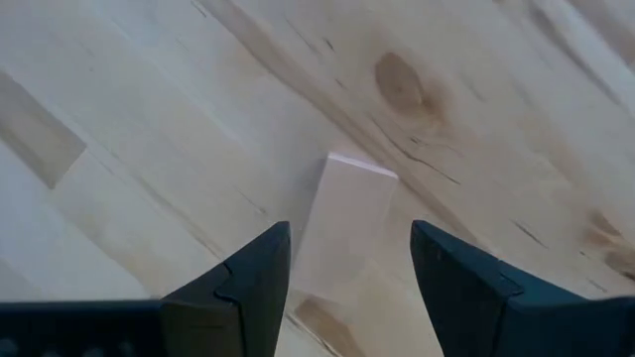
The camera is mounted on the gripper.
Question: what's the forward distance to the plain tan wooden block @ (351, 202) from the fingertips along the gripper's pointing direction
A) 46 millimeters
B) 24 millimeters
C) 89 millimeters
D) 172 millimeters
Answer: B

